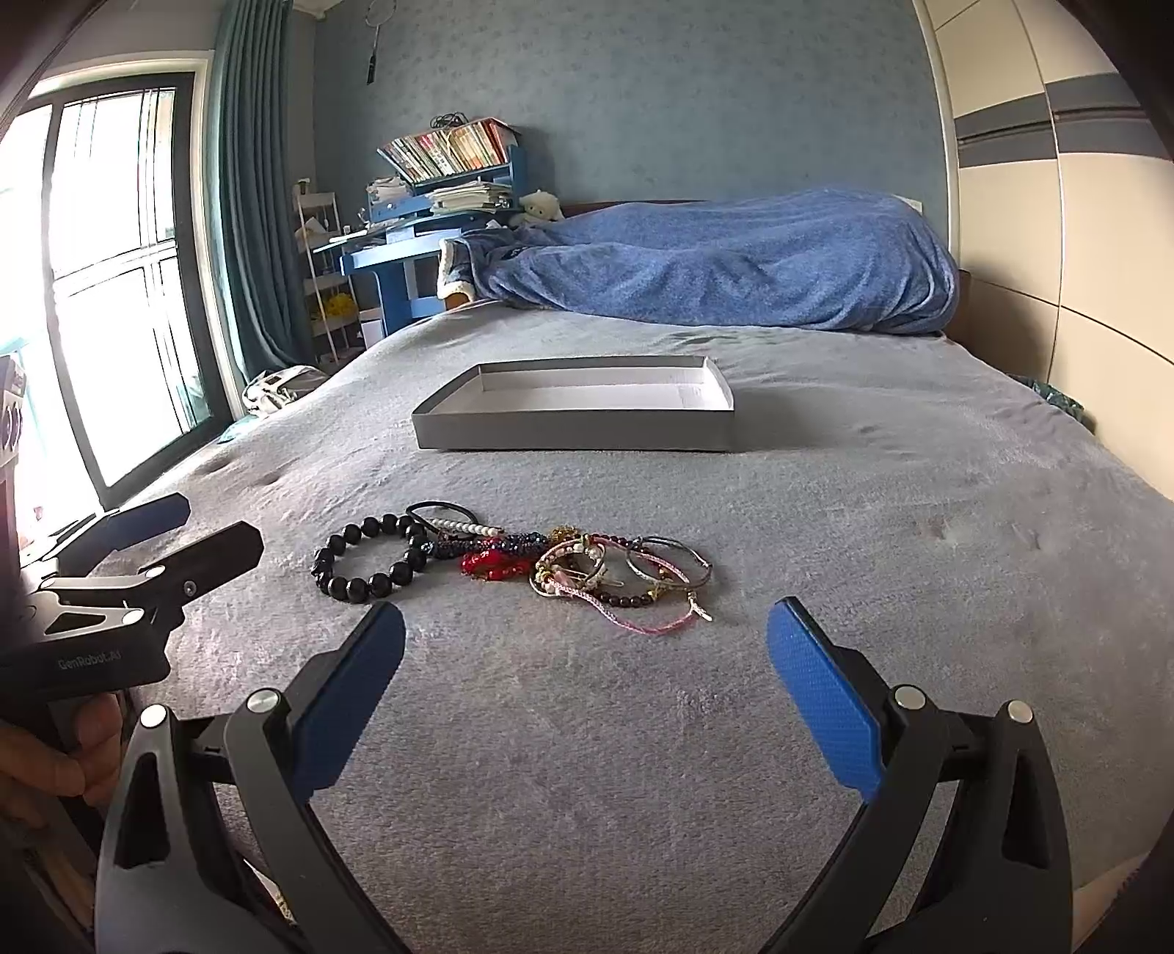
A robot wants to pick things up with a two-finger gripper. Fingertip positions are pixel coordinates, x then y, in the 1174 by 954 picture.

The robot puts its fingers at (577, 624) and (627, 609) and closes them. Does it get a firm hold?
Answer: Yes

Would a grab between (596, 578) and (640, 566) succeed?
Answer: No

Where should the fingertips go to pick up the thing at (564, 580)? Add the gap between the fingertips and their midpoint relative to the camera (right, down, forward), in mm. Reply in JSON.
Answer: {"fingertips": [[514, 603], [630, 540]], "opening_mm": 81, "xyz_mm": [-3, 49, 248]}

